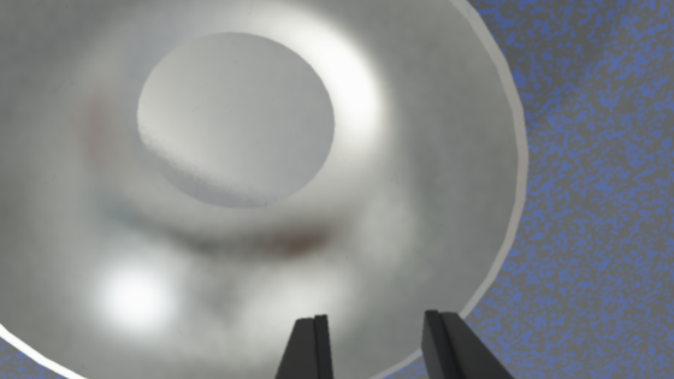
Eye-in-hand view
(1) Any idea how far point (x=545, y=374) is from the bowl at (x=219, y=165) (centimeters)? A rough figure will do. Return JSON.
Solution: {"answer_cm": 21}
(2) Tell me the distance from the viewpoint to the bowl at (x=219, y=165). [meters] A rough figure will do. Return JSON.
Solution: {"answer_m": 0.25}
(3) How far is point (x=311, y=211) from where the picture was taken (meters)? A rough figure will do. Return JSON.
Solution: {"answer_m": 0.26}
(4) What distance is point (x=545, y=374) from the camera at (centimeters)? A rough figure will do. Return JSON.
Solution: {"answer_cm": 33}
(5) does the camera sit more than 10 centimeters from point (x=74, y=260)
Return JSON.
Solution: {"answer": true}
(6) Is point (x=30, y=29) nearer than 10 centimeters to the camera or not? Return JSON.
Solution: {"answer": false}
